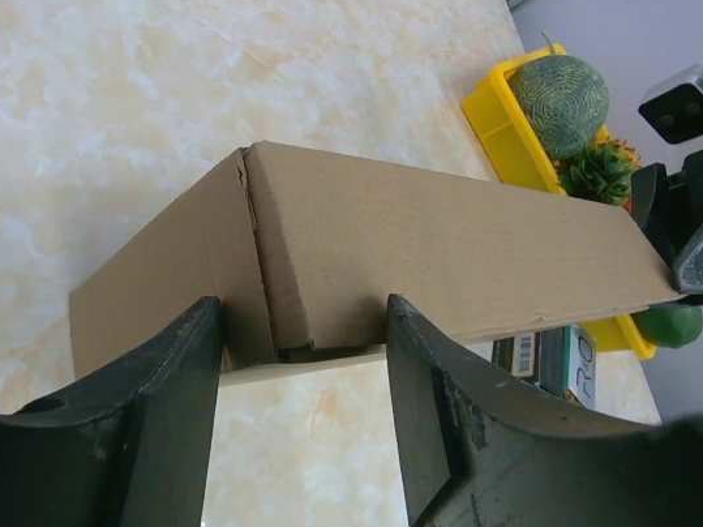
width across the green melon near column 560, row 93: 11.2 cm
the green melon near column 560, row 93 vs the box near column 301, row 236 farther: The green melon
